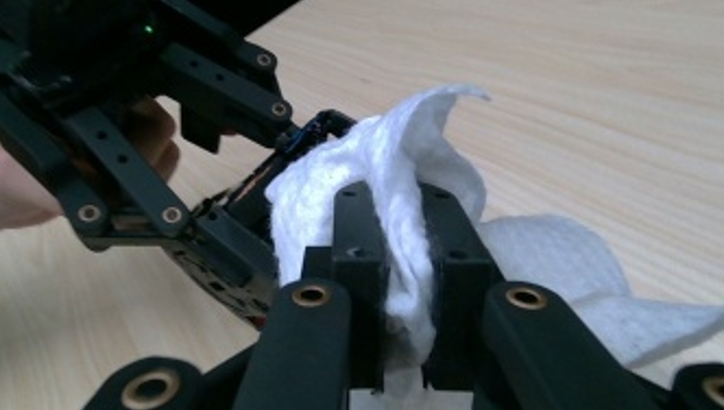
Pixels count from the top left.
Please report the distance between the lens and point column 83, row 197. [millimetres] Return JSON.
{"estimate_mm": 136}
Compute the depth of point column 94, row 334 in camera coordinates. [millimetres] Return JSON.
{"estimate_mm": 275}
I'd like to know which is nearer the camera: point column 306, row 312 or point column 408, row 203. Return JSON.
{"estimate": "point column 306, row 312"}
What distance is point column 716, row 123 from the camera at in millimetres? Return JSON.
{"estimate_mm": 236}
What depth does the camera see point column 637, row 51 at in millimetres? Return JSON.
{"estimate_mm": 293}
